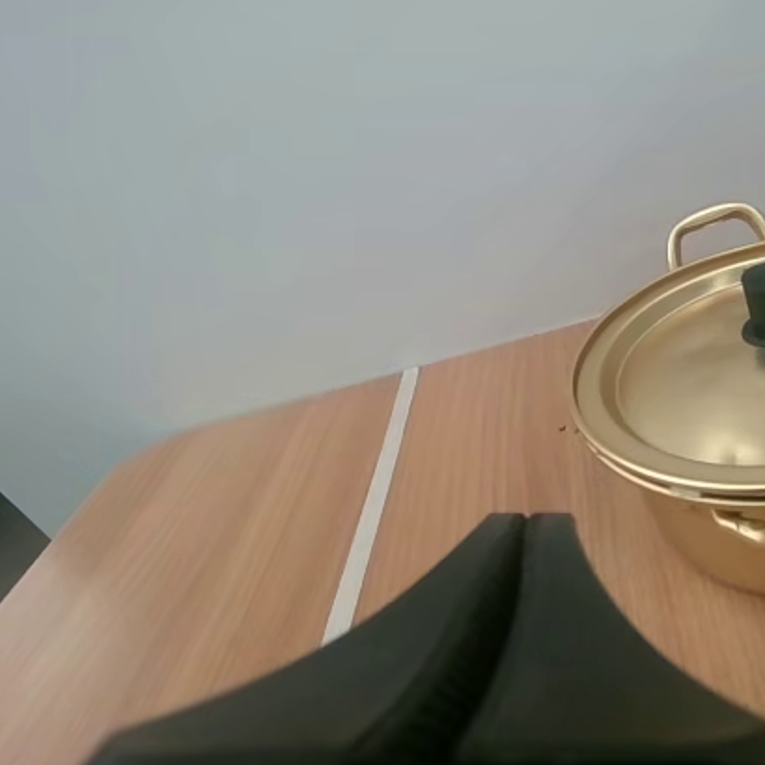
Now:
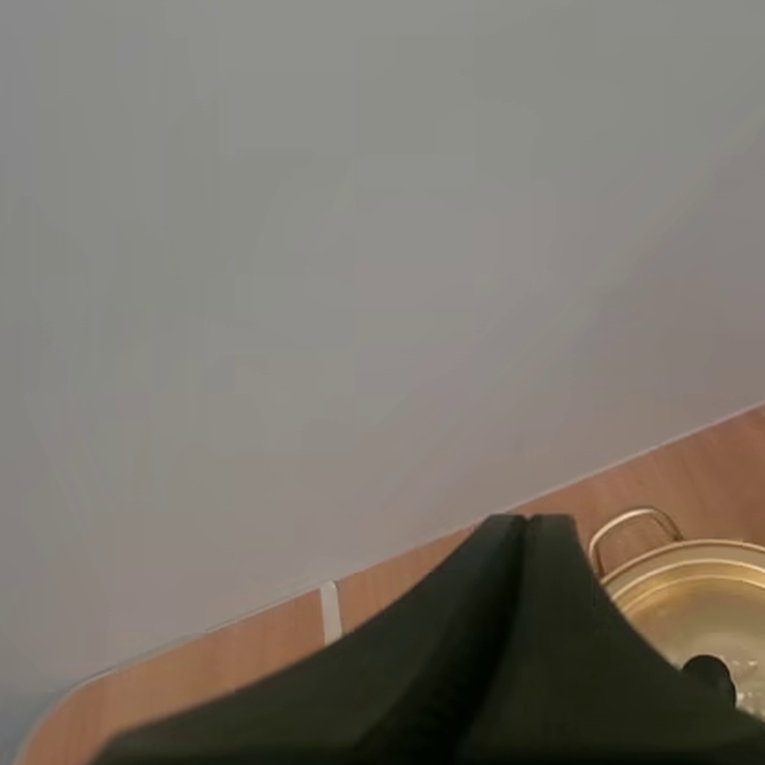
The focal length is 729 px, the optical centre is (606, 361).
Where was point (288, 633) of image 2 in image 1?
[360, 405]
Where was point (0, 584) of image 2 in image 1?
[124, 267]
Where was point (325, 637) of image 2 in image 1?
[393, 406]
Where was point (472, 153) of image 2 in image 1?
out of view
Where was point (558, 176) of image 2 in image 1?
out of view
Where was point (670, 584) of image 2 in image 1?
hidden
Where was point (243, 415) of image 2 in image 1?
[347, 91]
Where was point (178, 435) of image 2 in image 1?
[287, 104]
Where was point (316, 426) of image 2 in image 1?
[413, 127]
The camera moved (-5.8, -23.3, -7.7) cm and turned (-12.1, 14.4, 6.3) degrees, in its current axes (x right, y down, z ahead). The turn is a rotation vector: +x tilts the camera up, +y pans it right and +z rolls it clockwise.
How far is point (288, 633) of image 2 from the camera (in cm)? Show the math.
Match in image 1: (360, 405)
Lens distortion: small
Without the rotation = (360, 405) rotated by (12.1, -14.4, -6.3) degrees = (128, 287)
Parallax in y = 287 - 633 = -346 px
Pixels from centre = 287 - 361 = -74 px
Depth = (focal length × move down - pixels from centre × move ahead) / parallax = (729 × (-23.3) - (-74) × (-7.7)) / (-346) = (-16985.7 - 569.8) / (-346) = -17555.5 / (-346) = 50.7 cm
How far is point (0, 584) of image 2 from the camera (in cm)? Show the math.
Match in image 1: (124, 267)
Lens distortion: too large to triangulate
Depth by eye ≈ 41.7 cm
